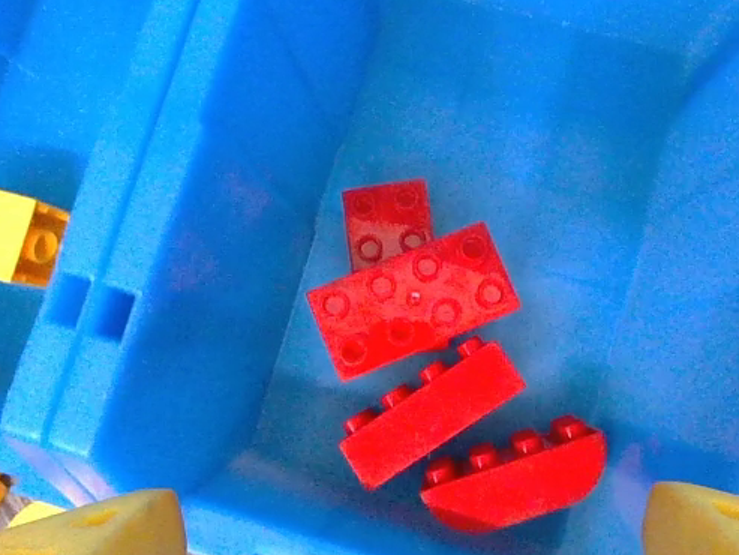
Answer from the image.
In this photo, of the spot at <661, 272> and the spot at <630, 36>, the more distant one is the spot at <630, 36>.
Along the camera's viewing axis, the spot at <300, 212> is 9 in out.
The camera is separated from the spot at <309, 6> by 7 in.
The spot at <579, 389> is at a depth of 9 in.
The spot at <400, 417> sits 8 in from the camera.
The spot at <561, 123> appears at a camera distance of 9 in.
